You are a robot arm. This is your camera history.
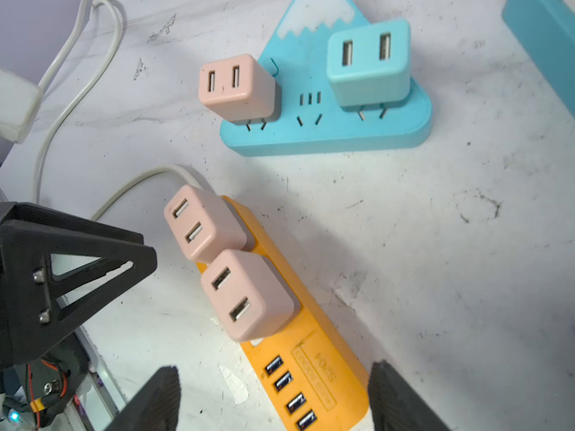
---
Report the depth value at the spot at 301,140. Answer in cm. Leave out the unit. 20.6
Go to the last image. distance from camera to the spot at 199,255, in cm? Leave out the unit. 16.1
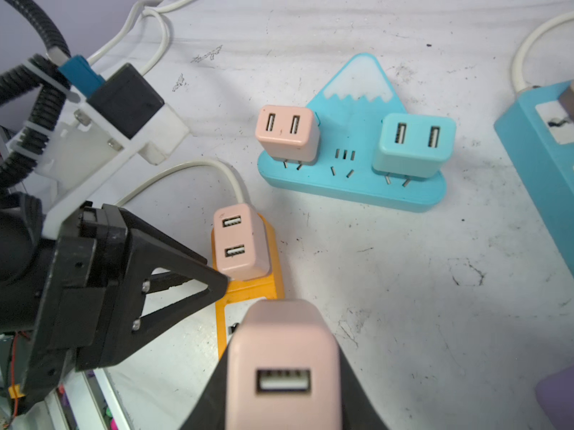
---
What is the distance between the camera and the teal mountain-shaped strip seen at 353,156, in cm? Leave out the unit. 19.7
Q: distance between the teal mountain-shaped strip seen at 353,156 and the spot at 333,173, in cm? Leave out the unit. 2.0
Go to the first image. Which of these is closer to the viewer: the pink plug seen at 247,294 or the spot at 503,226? pink plug seen at 247,294
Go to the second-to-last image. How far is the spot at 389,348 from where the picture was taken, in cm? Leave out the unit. 18.4
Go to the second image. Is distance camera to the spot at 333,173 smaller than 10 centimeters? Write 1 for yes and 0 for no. 0
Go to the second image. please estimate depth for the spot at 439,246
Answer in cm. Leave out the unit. 19.7
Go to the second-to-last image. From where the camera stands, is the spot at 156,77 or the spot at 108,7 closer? spot at 156,77
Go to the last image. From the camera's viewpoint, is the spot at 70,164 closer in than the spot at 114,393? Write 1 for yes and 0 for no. 1
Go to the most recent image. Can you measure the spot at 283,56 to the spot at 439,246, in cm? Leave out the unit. 26.2
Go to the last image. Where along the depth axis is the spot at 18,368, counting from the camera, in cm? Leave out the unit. 21.9
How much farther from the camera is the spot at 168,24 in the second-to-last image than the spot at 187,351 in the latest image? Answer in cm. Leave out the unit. 13.6
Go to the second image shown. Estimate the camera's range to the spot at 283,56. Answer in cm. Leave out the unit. 29.6
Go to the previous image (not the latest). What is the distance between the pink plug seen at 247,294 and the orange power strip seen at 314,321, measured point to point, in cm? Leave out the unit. 5.2
